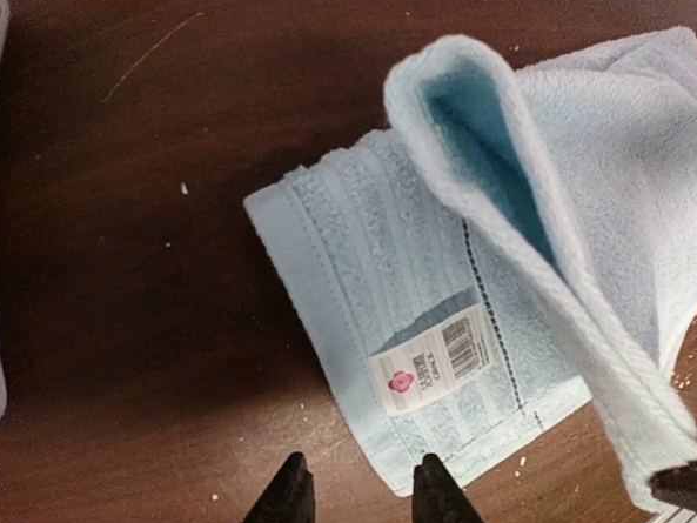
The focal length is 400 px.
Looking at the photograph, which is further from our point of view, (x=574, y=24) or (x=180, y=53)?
(x=574, y=24)

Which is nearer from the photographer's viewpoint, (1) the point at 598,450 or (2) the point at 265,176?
(2) the point at 265,176

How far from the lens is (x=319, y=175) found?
0.404 feet

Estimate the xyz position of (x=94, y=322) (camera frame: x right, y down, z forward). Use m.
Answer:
(-0.100, 0.024, 0.133)

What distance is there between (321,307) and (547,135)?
110 millimetres

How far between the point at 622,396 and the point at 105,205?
6.74 inches

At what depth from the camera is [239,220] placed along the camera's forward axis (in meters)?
0.142

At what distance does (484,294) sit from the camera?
13.9 cm

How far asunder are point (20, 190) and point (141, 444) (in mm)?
118

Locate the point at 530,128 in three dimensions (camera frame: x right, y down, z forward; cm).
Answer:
(3.3, -2.4, 6.5)

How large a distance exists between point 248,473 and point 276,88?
15.4 cm

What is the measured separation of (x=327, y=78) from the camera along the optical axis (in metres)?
0.145

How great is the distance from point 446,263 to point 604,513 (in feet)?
0.662

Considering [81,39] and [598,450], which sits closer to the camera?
[81,39]

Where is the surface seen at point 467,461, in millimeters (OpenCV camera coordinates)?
(51, 87, 151)

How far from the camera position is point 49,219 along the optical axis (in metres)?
0.129

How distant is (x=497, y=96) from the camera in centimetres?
6.8

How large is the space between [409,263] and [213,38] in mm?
119

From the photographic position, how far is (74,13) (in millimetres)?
127

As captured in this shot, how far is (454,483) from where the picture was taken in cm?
7.4

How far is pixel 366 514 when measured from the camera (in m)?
0.151
